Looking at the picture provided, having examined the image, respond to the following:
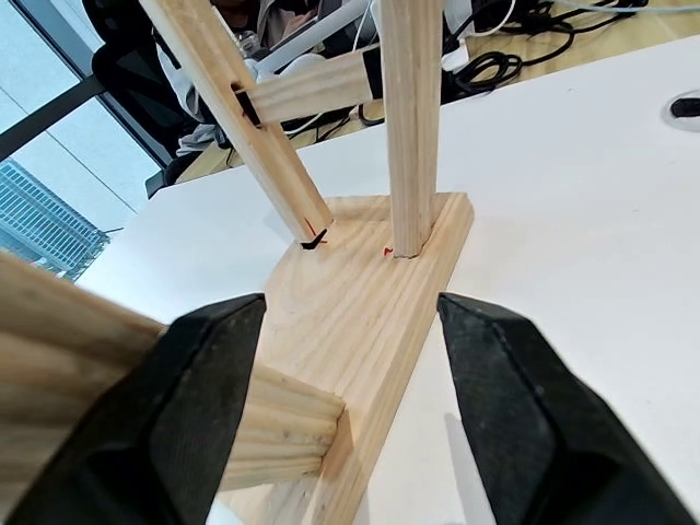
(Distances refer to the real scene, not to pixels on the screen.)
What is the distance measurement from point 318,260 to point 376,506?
0.547 feet

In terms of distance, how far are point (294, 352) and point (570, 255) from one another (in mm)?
181

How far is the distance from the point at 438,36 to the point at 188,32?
5.72 inches

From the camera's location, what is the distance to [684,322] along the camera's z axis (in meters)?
0.154

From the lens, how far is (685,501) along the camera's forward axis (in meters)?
0.117

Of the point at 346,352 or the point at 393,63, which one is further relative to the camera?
the point at 346,352

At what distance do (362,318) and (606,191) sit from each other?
18.3 cm

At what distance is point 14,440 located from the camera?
6.4 cm

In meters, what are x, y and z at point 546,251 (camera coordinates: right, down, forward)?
(0.125, -0.020, 0.211)

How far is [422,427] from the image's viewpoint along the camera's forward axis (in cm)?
17.5

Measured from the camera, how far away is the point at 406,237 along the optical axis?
8.38 inches

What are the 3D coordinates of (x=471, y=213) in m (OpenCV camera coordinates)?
(0.093, -0.052, 0.253)

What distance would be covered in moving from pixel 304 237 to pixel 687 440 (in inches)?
9.68

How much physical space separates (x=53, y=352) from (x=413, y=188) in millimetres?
172

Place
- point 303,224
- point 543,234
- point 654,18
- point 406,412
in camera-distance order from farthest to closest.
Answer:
point 654,18 > point 303,224 > point 543,234 > point 406,412

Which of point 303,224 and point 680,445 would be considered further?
point 303,224

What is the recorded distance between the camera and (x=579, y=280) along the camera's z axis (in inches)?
7.49

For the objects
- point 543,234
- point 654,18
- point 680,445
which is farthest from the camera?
point 654,18

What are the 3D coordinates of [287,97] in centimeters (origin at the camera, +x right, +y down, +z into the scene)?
(-3.9, -11.5, 20.7)

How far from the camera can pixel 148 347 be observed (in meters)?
0.076

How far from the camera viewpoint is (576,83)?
1.014 feet

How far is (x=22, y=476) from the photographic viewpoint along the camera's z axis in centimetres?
6.7
